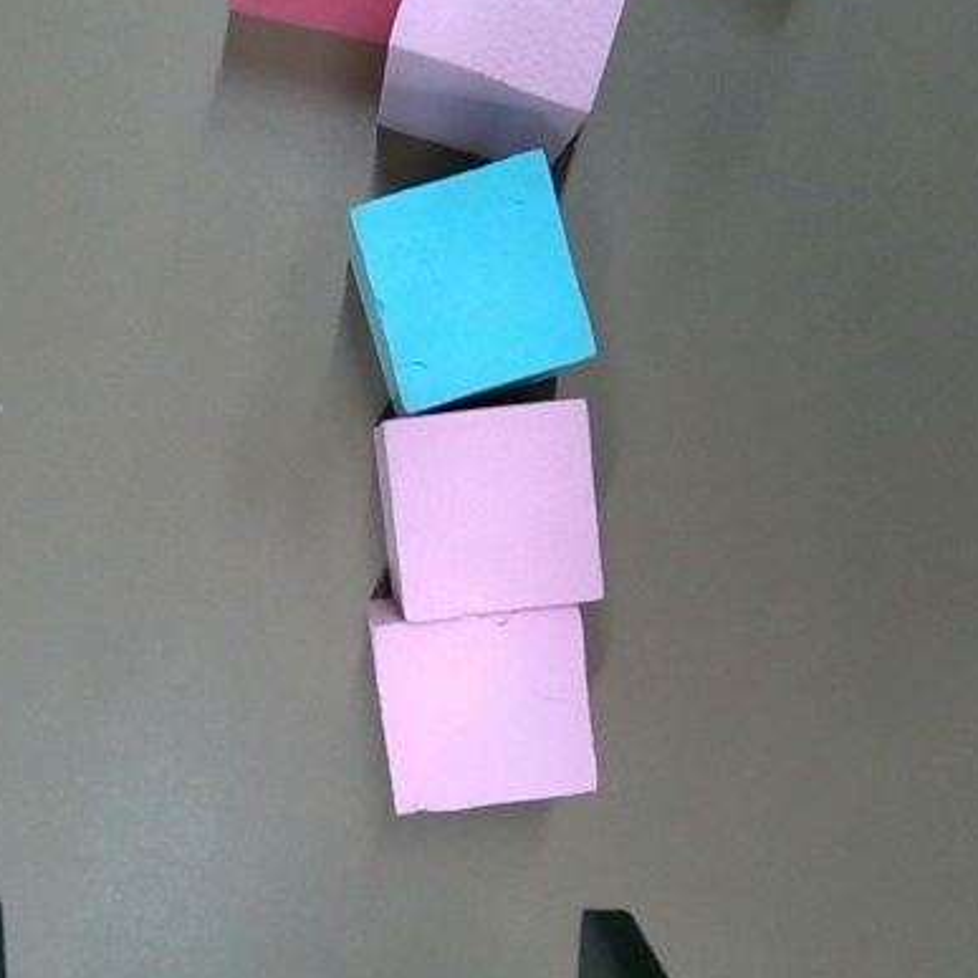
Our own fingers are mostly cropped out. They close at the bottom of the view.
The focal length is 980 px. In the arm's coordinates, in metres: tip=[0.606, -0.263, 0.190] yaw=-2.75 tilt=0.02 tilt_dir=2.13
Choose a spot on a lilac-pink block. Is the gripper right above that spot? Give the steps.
Lilac-pink block: at (483, 693)
Going straight down, the gripper lands at: (325, 704)
Error right in the picture ~ 0.051 m
Error up in the picture ~ 0.016 m
Picture right, in the arm's axes = (cos(yaw), sin(yaw)) = (cos(-2.75), sin(-2.75)) = (-0.924, -0.382)
Picture up, in the arm's axes = (-sin(yaw), cos(yaw)) = (0.382, -0.924)
Move = error right * picture right + error up * picture up = 0.051 * (-0.924, -0.382) + 0.016 * (0.382, -0.924) = (-0.041, -0.034) m
Target = tip + move = (0.606, -0.263) + (-0.041, -0.034) = (0.565, -0.297) m
Length of the move = sqrt((-0.041)**2 + (-0.034)**2) = 0.053 m
Lined up (within 0.02 m)? 0.053 >= 0.02, so no
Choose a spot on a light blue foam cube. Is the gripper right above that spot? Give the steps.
Light blue foam cube: at (461, 261)
Going straight down, the gripper lands at: (325, 704)
Error right in the picture ~ 0.044 m
Error up in the picture ~ 0.144 m
Picture right, in the arm's axes = (cos(yaw), sin(yaw)) = (cos(-2.75), sin(-2.75)) = (-0.924, -0.382)
Picture up, in the arm's axes = (-sin(yaw), cos(yaw)) = (0.382, -0.924)
Move = error right * picture right + error up * picture up = 0.044 * (-0.924, -0.382) + 0.144 * (0.382, -0.924) = (0.014, -0.150) m
Target = tip + move = (0.606, -0.263) + (0.014, -0.150) = (0.620, -0.413) m
Length of the move = sqrt(0.014**2 + (-0.150)**2) = 0.151 m
Lined up (within 0.02 m)? 0.151 >= 0.02, so no
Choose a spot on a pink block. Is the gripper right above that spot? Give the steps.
Pink block: at (489, 509)
Going straight down, the gripper lands at: (325, 704)
Error right in the picture ~ 0.052 m
Error up in the picture ~ 0.073 m
Picture right, in the arm's axes = (cos(yaw), sin(yaw)) = (cos(-2.75), sin(-2.75)) = (-0.924, -0.382)
Picture up, in the arm's axes = (-sin(yaw), cos(yaw)) = (0.382, -0.924)
Move = error right * picture right + error up * picture up = 0.052 * (-0.924, -0.382) + 0.073 * (0.382, -0.924) = (-0.020, -0.087) m
Target = tip + move = (0.606, -0.263) + (-0.020, -0.087) = (0.586, -0.350) m
Length of the move = sqrt((-0.020)**2 + (-0.087)**2) = 0.089 m
Lined up (within 0.02 m)? 0.089 >= 0.02, so no
